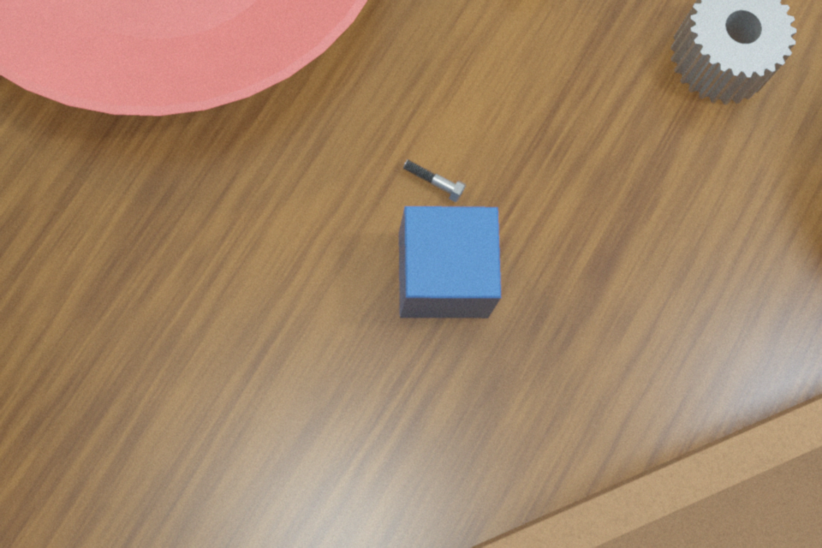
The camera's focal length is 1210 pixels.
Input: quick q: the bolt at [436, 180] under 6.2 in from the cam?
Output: no
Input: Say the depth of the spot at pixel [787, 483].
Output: 14.7 in or so.
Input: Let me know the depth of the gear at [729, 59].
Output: It's 15.3 in away.
